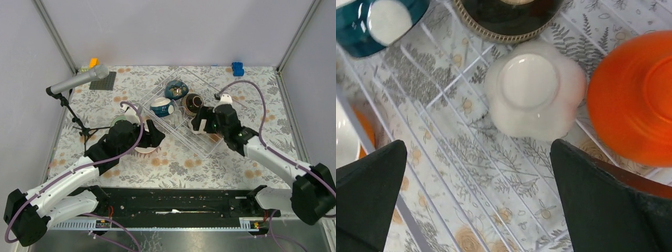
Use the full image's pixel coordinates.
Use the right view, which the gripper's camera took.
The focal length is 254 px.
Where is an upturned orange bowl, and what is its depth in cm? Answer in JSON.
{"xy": [662, 97], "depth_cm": 16.5}
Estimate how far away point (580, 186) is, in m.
0.11
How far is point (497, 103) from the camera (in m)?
0.23
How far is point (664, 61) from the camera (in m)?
0.17
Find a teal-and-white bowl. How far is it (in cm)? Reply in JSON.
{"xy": [375, 12], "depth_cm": 22.8}
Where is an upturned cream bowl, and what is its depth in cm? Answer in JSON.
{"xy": [534, 87], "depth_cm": 21.2}
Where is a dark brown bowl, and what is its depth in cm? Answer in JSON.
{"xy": [509, 0], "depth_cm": 19.2}
